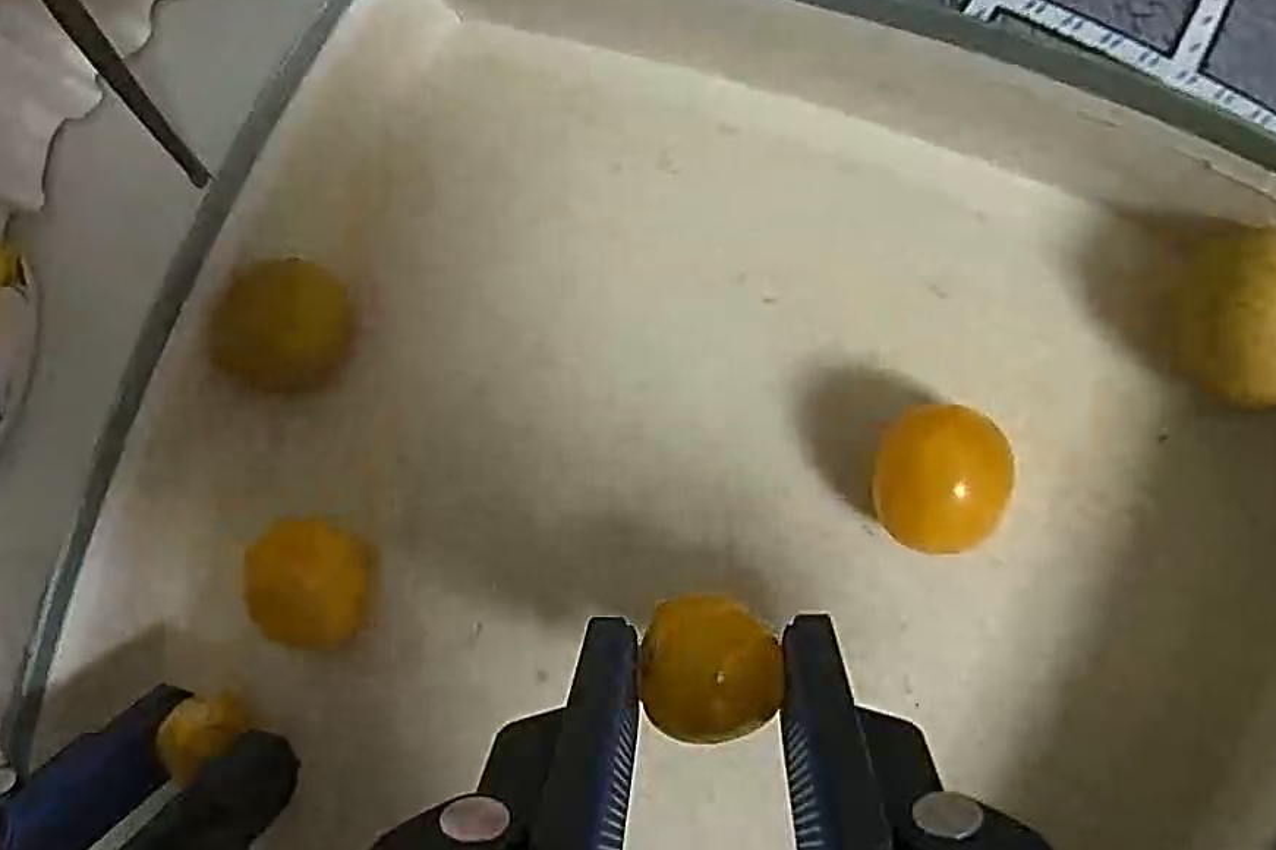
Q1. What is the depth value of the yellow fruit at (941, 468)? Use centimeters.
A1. 12.0

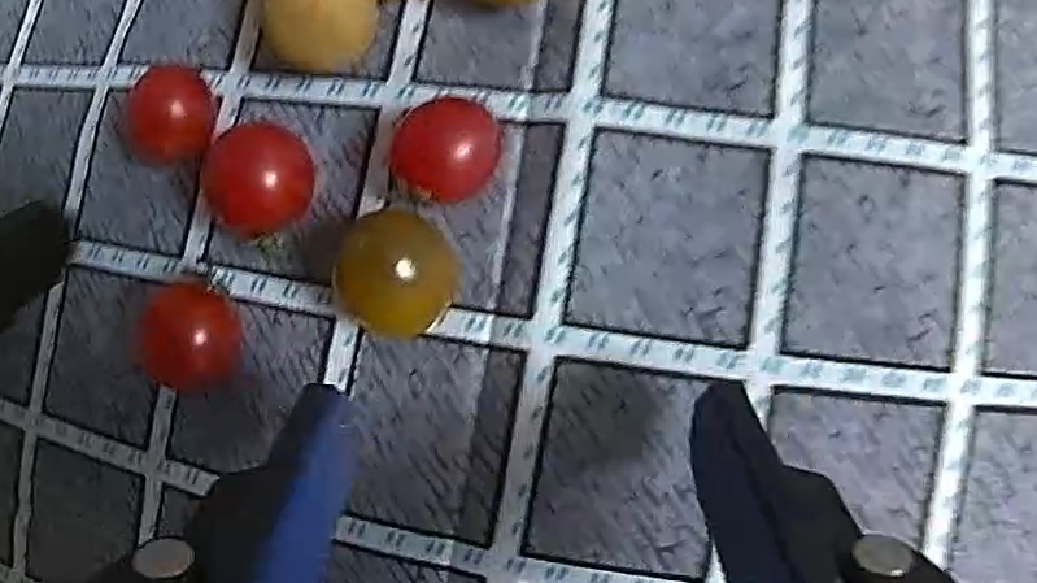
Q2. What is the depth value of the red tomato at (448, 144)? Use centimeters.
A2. 14.1

